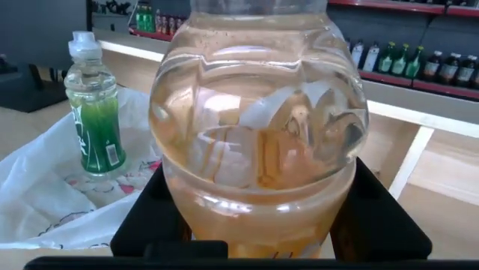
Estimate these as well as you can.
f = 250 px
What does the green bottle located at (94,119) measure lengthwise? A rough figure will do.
22 cm.

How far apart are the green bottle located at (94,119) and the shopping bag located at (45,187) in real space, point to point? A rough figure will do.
13 cm.

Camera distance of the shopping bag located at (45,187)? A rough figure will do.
38 cm.

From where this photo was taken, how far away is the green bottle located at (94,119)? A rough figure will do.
37 cm.

